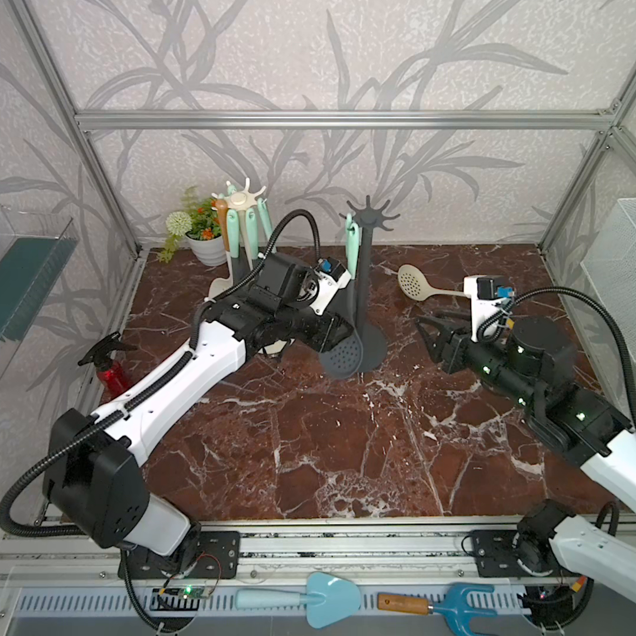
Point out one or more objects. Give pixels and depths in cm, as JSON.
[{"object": "cream skimmer wooden handle", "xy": [222, 205], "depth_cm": 72.7}, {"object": "aluminium base rail", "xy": [375, 551], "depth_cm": 76.4}, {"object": "blue garden fork wooden handle", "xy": [457, 592], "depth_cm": 69.9}, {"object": "white pot with flowers", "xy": [204, 243], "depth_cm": 109.7}, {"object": "cream utensil rack", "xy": [243, 200], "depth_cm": 74.3}]
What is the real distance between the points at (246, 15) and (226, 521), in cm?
94.5
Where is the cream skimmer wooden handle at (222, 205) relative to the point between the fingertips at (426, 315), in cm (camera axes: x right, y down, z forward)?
-33.6, -18.4, 2.4
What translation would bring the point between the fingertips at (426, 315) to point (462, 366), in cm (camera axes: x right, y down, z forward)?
3.8, 7.0, -6.6
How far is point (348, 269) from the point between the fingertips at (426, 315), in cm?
14.8
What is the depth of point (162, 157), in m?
1.049
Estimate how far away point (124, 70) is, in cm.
88.9
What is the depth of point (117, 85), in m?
0.915
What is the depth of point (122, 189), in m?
1.117
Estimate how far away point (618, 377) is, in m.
0.990
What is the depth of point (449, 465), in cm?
85.2
